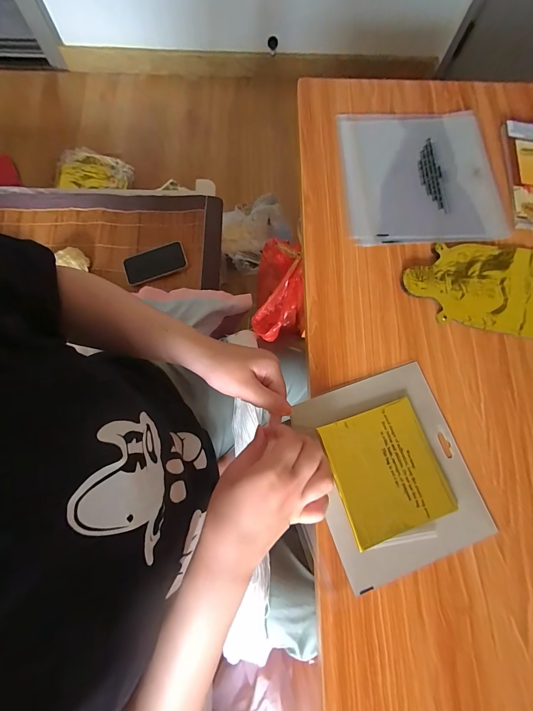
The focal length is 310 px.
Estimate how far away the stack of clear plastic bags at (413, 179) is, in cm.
41.9
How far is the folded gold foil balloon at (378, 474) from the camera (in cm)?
32.7
